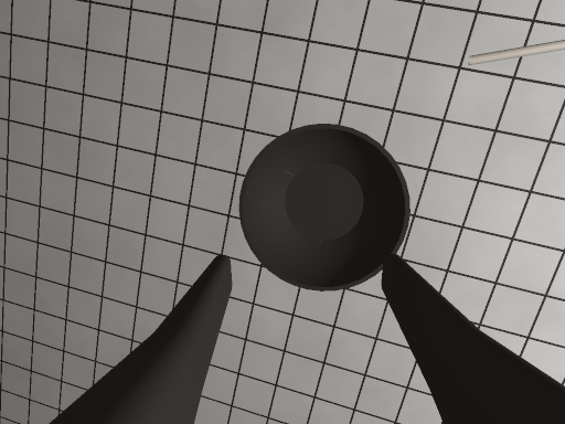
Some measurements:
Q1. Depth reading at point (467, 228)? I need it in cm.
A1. 24.4

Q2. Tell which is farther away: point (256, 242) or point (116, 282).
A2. point (116, 282)

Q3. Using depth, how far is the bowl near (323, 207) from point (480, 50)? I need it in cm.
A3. 15.1

